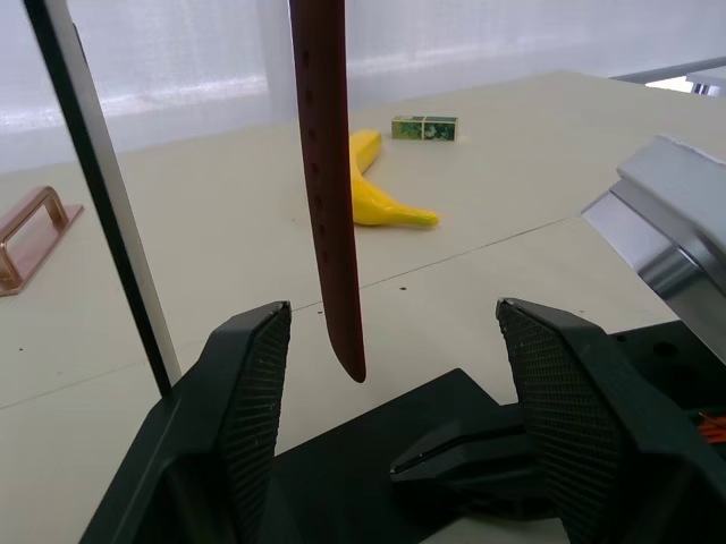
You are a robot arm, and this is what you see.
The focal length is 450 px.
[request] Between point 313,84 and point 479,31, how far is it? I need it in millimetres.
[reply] 844 mm
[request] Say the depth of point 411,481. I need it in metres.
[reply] 0.153 m
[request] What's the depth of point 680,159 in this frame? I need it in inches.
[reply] 4.0 in
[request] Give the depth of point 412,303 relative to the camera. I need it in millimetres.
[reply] 254 mm
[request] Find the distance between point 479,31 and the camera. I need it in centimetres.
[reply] 79.2 cm
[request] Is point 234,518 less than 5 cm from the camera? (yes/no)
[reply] no
